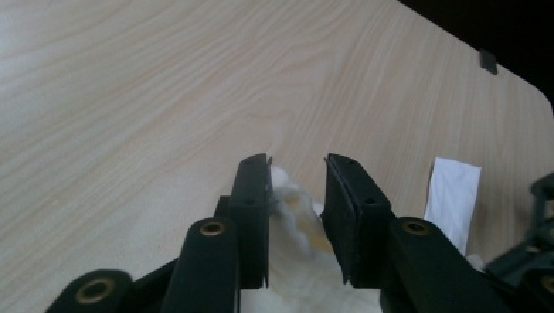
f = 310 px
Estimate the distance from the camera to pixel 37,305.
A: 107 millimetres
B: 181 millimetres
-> A
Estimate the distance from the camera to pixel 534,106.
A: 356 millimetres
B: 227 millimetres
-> A
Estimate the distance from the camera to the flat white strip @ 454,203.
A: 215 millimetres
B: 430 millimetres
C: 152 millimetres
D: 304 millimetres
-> A
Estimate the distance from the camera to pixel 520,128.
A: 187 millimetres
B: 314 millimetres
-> B
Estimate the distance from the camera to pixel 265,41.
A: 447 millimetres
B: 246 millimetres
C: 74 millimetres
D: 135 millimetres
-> B
